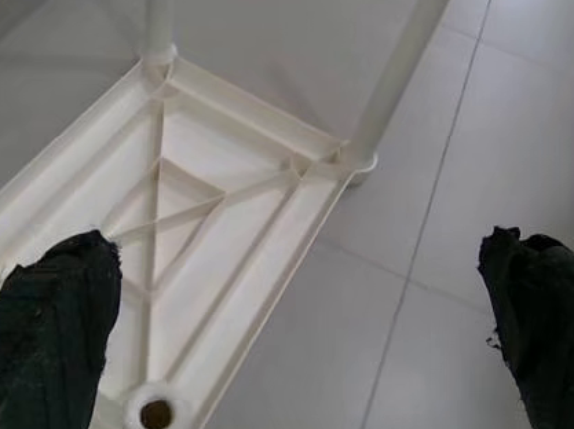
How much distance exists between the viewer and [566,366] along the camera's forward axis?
0.268ft

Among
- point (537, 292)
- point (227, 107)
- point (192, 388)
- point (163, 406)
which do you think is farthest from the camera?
point (227, 107)

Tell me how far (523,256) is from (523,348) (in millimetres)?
14

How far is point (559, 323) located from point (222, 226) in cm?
64.7

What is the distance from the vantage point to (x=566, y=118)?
0.96 m

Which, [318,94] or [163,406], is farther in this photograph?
[318,94]

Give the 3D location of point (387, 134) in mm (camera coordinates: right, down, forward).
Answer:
(151, -122, 864)

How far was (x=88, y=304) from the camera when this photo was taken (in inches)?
3.41

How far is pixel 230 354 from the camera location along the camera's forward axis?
63.5 centimetres

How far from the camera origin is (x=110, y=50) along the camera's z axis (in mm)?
848

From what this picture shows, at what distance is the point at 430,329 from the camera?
0.72 m

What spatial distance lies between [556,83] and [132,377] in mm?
853

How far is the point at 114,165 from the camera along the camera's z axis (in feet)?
2.42

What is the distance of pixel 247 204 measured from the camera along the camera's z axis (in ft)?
2.44

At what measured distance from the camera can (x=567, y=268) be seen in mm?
84

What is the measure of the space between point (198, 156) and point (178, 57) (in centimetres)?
17.6

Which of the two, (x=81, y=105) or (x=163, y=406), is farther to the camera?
(x=81, y=105)

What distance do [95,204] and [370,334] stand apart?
37.9 centimetres

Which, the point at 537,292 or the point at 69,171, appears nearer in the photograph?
the point at 537,292

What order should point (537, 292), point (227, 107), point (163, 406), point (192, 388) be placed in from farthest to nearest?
point (227, 107), point (192, 388), point (163, 406), point (537, 292)

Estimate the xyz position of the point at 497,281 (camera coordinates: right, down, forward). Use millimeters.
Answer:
(36, 12, 100)

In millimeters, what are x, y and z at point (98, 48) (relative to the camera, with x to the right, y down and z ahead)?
(-292, -255, 845)

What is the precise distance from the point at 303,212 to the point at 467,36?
0.52 metres
